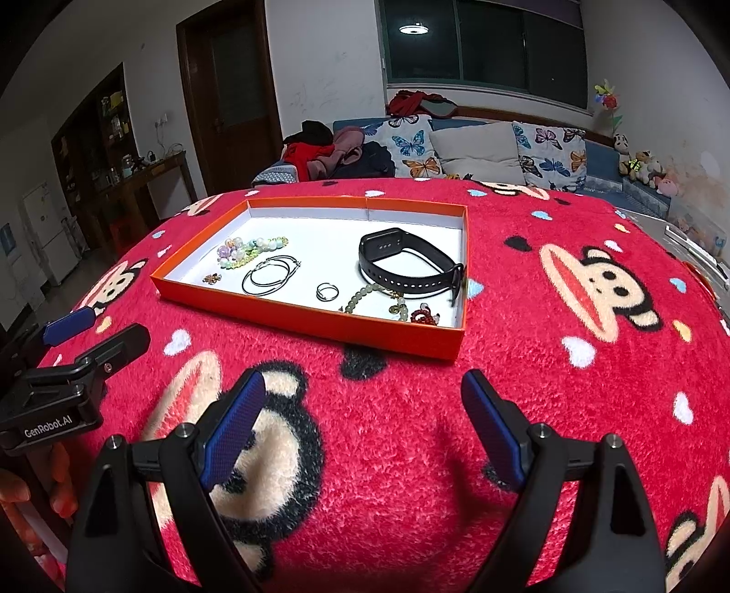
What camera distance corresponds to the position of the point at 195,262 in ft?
0.961

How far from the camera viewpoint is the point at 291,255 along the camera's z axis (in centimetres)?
28.4

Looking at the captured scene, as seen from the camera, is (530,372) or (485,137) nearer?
(530,372)

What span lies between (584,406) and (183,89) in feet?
9.389

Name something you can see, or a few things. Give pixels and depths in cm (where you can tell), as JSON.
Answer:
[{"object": "black watch band", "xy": [406, 265]}, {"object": "small silver ring", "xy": [326, 291]}, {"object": "small red charm", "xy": [424, 316], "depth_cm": 18.6}, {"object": "green bead bracelet", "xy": [377, 299]}]

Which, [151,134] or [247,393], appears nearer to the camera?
[247,393]

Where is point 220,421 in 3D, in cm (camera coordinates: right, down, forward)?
(-4.5, 3.9, 7.2)

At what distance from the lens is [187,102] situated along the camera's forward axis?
1585 millimetres

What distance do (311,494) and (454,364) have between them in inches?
4.62

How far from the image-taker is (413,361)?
178 mm

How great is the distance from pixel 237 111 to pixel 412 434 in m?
2.637

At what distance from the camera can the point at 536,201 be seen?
371 millimetres

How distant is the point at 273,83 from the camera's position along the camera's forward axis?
1.531 m

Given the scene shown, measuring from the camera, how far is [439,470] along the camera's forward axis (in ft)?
0.387

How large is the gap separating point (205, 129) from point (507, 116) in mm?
2550

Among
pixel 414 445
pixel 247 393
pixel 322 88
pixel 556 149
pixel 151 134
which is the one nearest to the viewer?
pixel 247 393

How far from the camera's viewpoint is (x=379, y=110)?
166.3cm

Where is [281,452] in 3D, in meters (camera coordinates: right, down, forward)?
(-0.046, 0.084, 0.130)
